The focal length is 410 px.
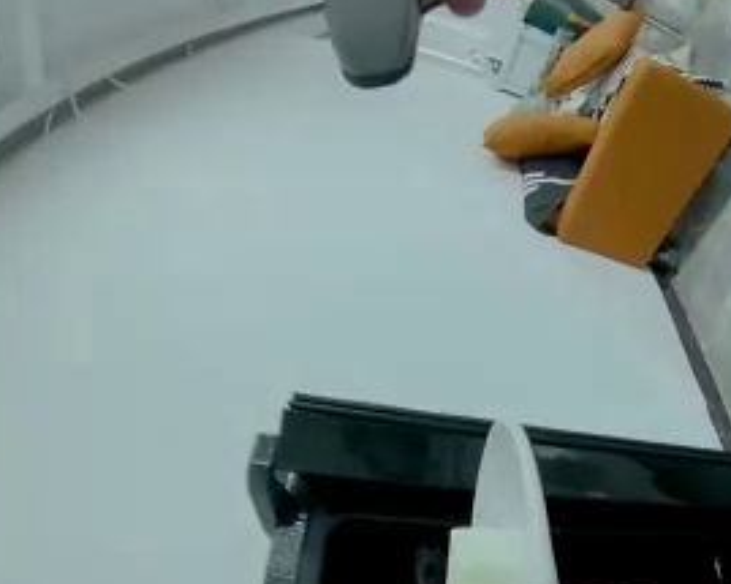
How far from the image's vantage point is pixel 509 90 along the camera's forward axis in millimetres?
2977

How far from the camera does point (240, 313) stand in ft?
3.354

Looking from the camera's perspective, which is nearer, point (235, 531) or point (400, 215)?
point (235, 531)

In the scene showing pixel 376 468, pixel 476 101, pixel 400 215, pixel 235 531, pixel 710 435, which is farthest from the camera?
pixel 476 101

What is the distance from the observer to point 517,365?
959mm

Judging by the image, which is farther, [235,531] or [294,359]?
[294,359]

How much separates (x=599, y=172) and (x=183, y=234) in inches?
51.30

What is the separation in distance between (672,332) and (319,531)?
4.501ft

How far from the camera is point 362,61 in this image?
12.9cm

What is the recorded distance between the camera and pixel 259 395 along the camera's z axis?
0.854 m

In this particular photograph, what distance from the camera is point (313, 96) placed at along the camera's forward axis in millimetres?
2190

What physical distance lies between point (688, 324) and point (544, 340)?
25.38 inches

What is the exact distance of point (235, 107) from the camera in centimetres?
200.2

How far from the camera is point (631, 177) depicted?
1.236m

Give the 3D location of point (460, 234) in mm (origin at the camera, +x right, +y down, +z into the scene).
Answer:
(304, -196, 1375)

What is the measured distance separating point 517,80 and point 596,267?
7.169ft

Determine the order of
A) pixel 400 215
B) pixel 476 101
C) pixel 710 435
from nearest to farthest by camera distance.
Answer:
pixel 710 435, pixel 400 215, pixel 476 101

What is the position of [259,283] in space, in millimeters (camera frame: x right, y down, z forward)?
(-264, -24, 1103)

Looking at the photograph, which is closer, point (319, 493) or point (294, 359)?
point (319, 493)

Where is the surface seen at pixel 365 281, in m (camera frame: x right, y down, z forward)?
(-0.001, -0.029, 1.146)

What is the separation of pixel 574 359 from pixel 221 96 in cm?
202.9

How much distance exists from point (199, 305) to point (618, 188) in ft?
4.365

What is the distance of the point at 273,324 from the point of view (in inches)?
39.48
